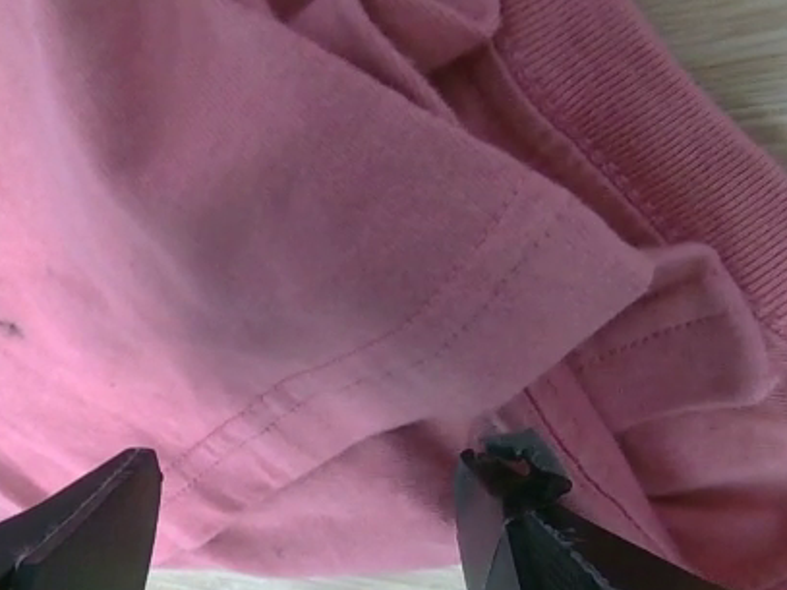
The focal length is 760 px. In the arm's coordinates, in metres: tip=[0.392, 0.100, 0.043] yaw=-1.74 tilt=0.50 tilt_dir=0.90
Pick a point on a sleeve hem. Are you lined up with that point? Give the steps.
Sleeve hem: at (374, 370)
Going straight down, the gripper lands at: (320, 447)
Gap right in the picture ≈ 0.013 m
Gap up in the picture ≈ 0.026 m
Picture right, in the arm's axes = (cos(yaw), sin(yaw)) = (cos(-1.74), sin(-1.74)) = (-0.168, -0.986)
Picture up, in the arm's axes = (-sin(yaw), cos(yaw)) = (0.986, -0.168)
Move = gap right × picture right + gap up × picture up = 0.013 × (-0.168, -0.986) + 0.026 × (0.986, -0.168) = (0.023, -0.017) m
Target = tip + move = (0.392, 0.100) + (0.023, -0.017) = (0.415, 0.083) m
Distance to move = √(0.023² + (-0.017)²) = 0.029 m
Lined up (within 0.02 m)? 0.029 ≥ 0.02, so no
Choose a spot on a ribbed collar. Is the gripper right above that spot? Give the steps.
Ribbed collar: at (702, 165)
Going straight down, the gripper lands at: (320, 447)
Gap right in the picture ≈ 0.054 m
Gap up in the picture ≈ 0.064 m
Picture right, in the arm's axes = (cos(yaw), sin(yaw)) = (cos(-1.74), sin(-1.74)) = (-0.168, -0.986)
Picture up, in the arm's axes = (-sin(yaw), cos(yaw)) = (0.986, -0.168)
Move = gap right × picture right + gap up × picture up = 0.054 × (-0.168, -0.986) + 0.064 × (0.986, -0.168) = (0.054, -0.064) m
Target = tip + move = (0.392, 0.100) + (0.054, -0.064) = (0.446, 0.036) m
Distance to move = √(0.054² + (-0.064)²) = 0.084 m
Lined up (within 0.02 m)? 0.084 ≥ 0.02, so no
